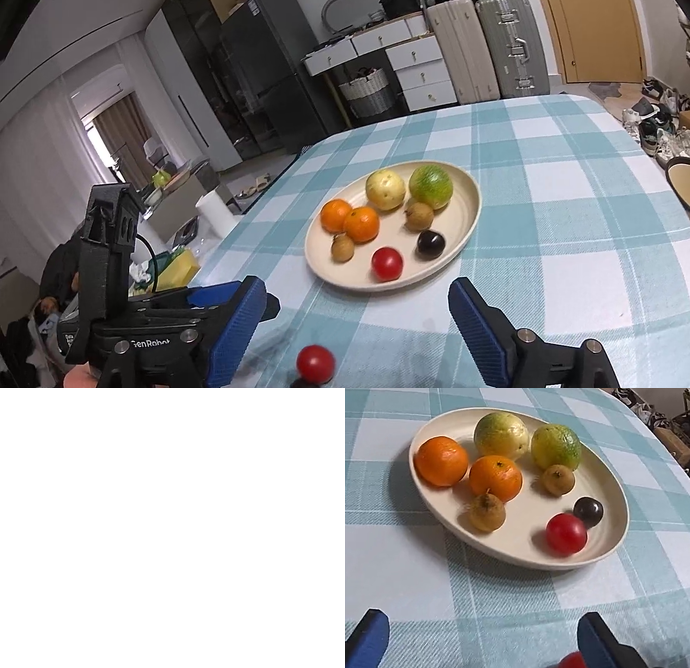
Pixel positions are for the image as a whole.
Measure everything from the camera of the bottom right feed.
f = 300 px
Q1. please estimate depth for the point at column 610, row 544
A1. Looks like 9.1 inches.

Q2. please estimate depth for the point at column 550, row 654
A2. Looks like 6.9 inches.

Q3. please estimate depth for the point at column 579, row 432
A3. Looks like 15.7 inches.

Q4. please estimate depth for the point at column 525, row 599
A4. Looks like 7.7 inches.

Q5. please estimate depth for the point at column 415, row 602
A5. Looks like 6.6 inches.

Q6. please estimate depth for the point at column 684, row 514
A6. Looks like 14.2 inches.

